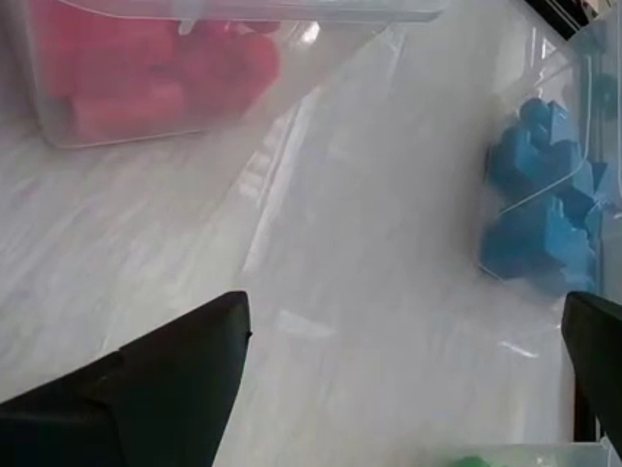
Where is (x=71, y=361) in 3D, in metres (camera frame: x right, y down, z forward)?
(-0.113, 0.061, 0.233)

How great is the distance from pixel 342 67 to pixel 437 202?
132 millimetres

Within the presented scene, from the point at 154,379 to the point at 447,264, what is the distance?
1.076 feet

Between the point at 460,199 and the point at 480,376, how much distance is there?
0.149 metres

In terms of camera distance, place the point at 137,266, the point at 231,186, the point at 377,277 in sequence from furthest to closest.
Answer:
the point at 377,277 → the point at 231,186 → the point at 137,266

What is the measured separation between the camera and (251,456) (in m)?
0.258

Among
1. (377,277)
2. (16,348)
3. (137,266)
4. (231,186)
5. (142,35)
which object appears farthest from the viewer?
(377,277)

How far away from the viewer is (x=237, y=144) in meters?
0.309

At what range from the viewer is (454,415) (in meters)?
0.330

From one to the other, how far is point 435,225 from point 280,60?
0.632 ft

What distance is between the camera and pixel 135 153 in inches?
10.88

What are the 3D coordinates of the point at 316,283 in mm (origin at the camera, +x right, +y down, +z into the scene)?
(5, 33, 308)

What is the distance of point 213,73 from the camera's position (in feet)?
0.771

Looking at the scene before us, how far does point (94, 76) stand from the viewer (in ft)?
0.686

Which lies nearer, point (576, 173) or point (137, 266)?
point (137, 266)

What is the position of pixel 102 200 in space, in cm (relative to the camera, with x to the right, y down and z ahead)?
(-10.9, -1.7, 26.0)

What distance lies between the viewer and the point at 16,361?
0.731 ft

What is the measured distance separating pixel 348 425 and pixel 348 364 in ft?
0.121

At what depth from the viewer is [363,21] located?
19.0 centimetres

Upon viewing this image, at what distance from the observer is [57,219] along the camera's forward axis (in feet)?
0.813

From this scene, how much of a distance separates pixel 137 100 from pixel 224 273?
10.3 cm

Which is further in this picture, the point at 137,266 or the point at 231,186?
the point at 231,186

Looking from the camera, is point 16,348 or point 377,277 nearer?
point 16,348
